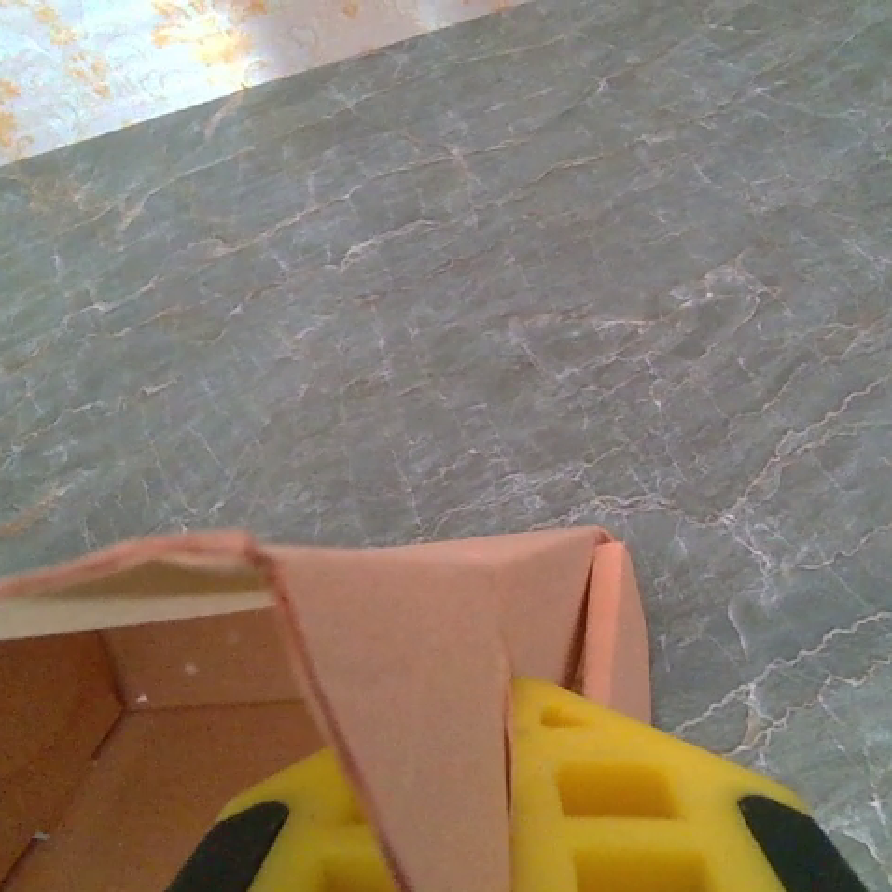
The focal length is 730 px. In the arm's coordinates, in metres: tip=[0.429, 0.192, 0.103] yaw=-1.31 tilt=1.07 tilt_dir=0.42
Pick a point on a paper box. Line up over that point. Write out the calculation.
Paper box: at (94, 698)
Going straight down, the gripper lands at: (508, 716)
Error right in the image ≈ -0.130 m
Error up in the image ≈ 0.028 m
Image right, in the arm's axes = (cos(yaw), sin(yaw)) = (cos(-1.31), sin(-1.31)) = (0.258, -0.966)
Image up, in the arm's axes = (-sin(yaw), cos(yaw)) = (0.966, 0.258)
Move = error right × image right + error up × image up = -0.130 × (0.258, -0.966) + 0.028 × (0.966, 0.258) = (-0.006, 0.133) m
New position = tip + move = (0.429, 0.192) + (-0.006, 0.133) = (0.423, 0.325) m
Distance to move = √((-0.006)² + 0.133²) = 0.133 m
Lined up before moving (within 0.02 m)? 0.133 ≥ 0.02, so no
